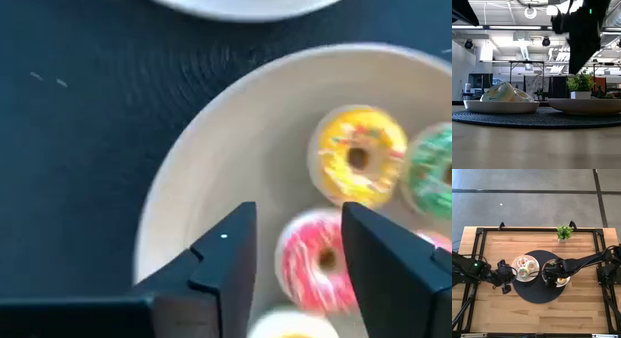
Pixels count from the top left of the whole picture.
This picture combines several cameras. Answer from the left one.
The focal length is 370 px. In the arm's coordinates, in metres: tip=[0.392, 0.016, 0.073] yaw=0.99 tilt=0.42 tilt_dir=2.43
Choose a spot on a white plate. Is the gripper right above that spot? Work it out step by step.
White plate: at (184, 164)
Where the gripper would land: (283, 197)
Gap right in the image ~ -0.049 m
Gap up in the image ~ 0.017 m
Image right, in the arm's axes = (cos(yaw), sin(yaw)) = (cos(0.99), sin(0.99)) = (0.549, 0.836)
Image up, in the arm's axes = (-sin(yaw), cos(yaw)) = (-0.836, 0.549)
Move = gap right * image right + gap up * image up = -0.049 * (0.549, 0.836) + 0.017 * (-0.836, 0.549) = (-0.041, -0.032) m
Goal = tip + move = (0.392, 0.016) + (-0.041, -0.032) = (0.351, -0.016) m
Length of the move = sqrt((-0.041)**2 + (-0.032)**2) = 0.052 m
Lined up (within 0.02 m)? 0.052 >= 0.02, so no
